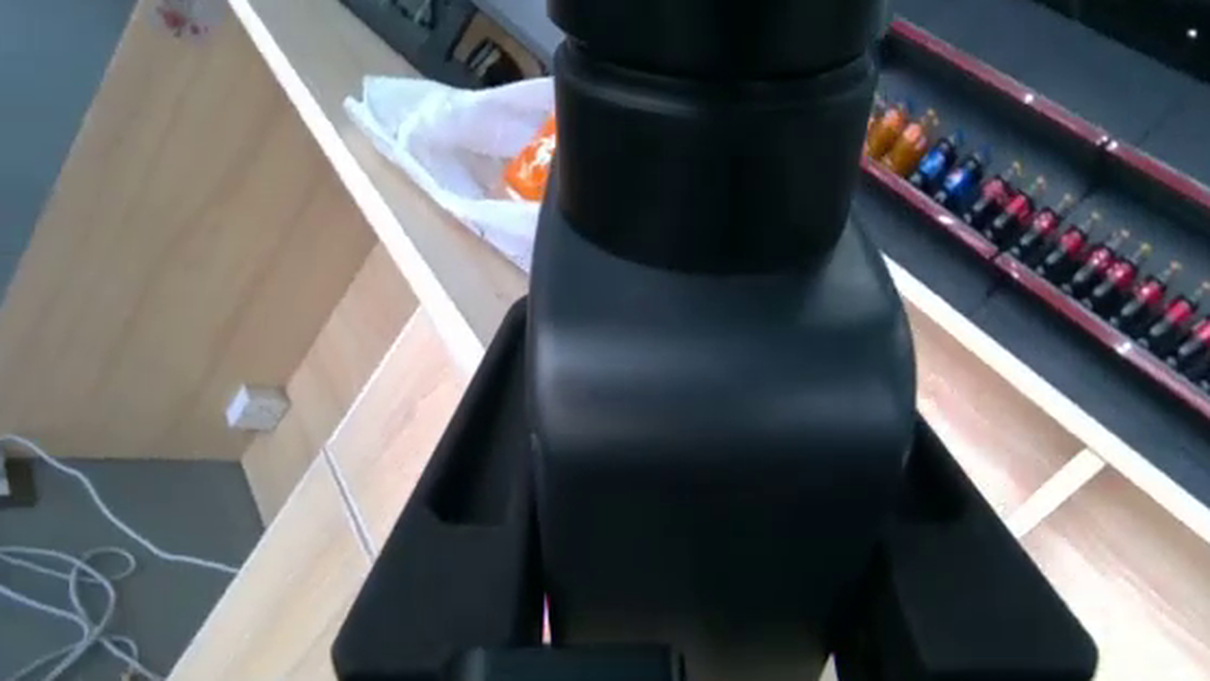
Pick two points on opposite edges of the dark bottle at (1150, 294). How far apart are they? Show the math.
True size ≈ 20.3 cm
Endpoints: (1122, 330), (1176, 262)
Apparent size = √((1176 - 1122)² + (330 - 262)²) = 87 px
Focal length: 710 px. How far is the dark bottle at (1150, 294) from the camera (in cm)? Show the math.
Distance from the camera = focal length · true size / apparent size = 710 · 20.3 / 87 = 165.7 cm
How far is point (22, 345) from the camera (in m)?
1.091
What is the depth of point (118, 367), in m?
1.187
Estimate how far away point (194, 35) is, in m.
0.962
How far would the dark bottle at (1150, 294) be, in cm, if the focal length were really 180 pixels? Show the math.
Distance from the camera = focal length · true size / apparent size = 180 · 20.3 / 87 = 42.0 cm
